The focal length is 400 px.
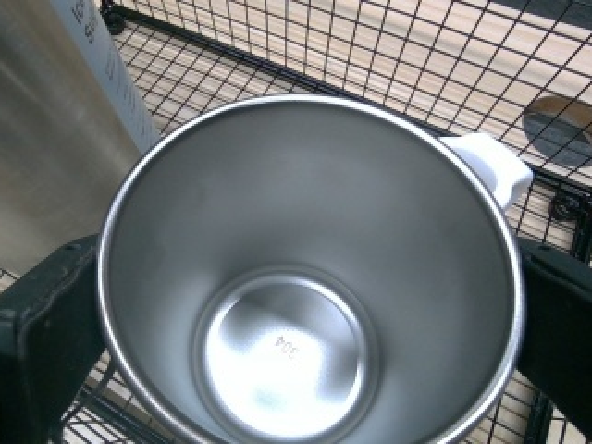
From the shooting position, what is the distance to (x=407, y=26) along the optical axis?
0.269 metres

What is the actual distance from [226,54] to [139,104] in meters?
0.134

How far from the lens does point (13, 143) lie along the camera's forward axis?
8.5 centimetres

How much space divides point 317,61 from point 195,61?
0.254ft

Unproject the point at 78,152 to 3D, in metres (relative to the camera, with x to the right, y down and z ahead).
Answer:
(-0.058, -0.018, 0.102)

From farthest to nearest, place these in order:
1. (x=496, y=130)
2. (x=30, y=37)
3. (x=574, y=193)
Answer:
(x=496, y=130) → (x=574, y=193) → (x=30, y=37)

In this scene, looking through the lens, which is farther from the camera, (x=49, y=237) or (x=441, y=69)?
(x=441, y=69)

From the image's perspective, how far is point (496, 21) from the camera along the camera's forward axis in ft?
0.899

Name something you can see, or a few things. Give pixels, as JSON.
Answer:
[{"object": "steel cup", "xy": [308, 278]}]

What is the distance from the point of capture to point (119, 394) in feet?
0.559

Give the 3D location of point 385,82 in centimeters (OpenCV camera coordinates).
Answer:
(5.4, -8.5, 25.0)

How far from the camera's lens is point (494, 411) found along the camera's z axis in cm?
17.7

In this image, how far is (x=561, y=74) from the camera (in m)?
0.255

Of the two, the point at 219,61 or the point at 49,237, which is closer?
the point at 49,237

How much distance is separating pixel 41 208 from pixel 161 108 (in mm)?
145

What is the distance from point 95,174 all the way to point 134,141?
2.1 cm

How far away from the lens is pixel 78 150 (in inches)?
4.01

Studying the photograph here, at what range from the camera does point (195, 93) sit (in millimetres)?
241
